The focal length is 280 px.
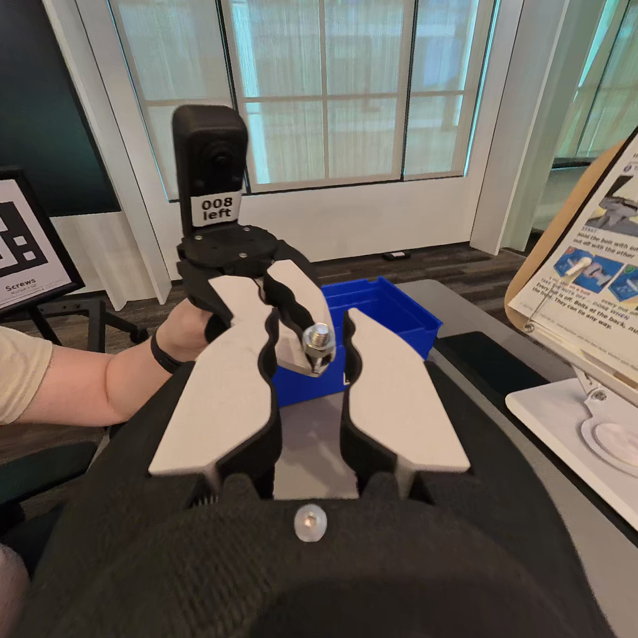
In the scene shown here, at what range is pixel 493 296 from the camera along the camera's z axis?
228.1cm

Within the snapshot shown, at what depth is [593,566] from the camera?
0.261m

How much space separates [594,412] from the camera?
15.58 inches

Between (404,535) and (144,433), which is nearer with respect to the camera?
(404,535)

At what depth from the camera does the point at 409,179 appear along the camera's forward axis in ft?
9.606

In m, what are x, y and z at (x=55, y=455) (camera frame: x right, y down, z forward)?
(-0.476, 0.247, 0.501)

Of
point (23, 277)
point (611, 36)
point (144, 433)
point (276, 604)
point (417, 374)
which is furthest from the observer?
point (611, 36)

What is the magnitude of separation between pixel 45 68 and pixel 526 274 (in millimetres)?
1504

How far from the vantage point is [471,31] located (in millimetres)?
2484

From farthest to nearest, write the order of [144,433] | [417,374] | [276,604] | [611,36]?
1. [611,36]
2. [417,374]
3. [144,433]
4. [276,604]

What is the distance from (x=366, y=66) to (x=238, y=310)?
3115mm

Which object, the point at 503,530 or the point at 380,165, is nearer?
the point at 503,530

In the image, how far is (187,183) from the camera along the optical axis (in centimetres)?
19.0

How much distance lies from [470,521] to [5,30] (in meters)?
1.589

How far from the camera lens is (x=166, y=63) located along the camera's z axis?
2.124 metres

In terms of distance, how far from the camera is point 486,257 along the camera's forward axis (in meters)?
3.048

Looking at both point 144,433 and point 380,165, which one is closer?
point 144,433

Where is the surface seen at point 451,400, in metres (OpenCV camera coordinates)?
(0.037, 0.023, 0.080)

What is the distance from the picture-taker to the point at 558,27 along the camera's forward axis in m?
2.209

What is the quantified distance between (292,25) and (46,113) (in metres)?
2.074

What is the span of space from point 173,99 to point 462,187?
9.111 feet

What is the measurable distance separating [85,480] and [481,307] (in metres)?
2.440

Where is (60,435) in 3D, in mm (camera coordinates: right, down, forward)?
(-1226, 554, 1320)
